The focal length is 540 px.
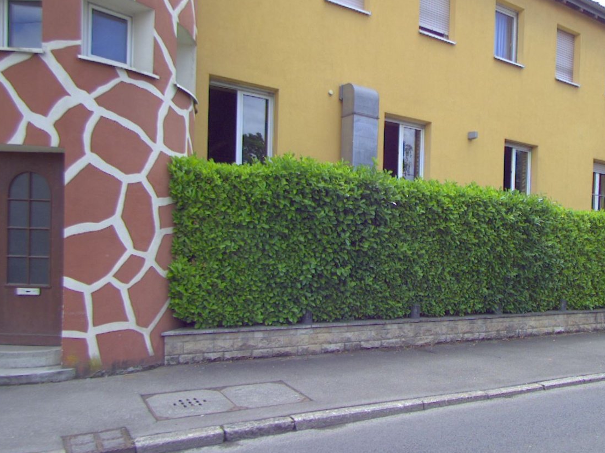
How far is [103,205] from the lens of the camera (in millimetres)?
6416

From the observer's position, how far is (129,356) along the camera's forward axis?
656cm

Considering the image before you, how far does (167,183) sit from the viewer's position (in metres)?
7.08

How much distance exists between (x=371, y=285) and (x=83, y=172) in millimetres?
4336

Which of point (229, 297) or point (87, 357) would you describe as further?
point (229, 297)

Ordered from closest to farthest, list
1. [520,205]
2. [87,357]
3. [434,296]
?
[87,357] → [434,296] → [520,205]

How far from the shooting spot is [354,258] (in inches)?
322

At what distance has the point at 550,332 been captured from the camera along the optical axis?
1005 centimetres

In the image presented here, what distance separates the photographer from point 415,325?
8782 millimetres

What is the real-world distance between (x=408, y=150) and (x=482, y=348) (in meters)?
7.35

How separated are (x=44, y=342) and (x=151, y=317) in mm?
1178

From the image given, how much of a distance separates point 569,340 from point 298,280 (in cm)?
532

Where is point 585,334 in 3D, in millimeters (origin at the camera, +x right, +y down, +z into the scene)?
(5542, 2034, 9978)

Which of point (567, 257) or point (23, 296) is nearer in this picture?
point (23, 296)

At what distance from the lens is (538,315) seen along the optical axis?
10.3 m

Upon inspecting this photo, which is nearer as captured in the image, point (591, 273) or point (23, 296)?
point (23, 296)

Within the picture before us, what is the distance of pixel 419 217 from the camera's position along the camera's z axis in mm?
8795

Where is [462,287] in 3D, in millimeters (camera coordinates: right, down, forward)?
(2849, 1038, 9322)

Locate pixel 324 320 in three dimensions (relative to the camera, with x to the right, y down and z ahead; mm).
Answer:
(341, 1357, 8050)

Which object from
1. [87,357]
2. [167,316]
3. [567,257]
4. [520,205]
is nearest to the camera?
[87,357]

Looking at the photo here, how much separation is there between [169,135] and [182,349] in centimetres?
263

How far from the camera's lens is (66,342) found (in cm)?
621

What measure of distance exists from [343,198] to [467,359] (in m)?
2.93
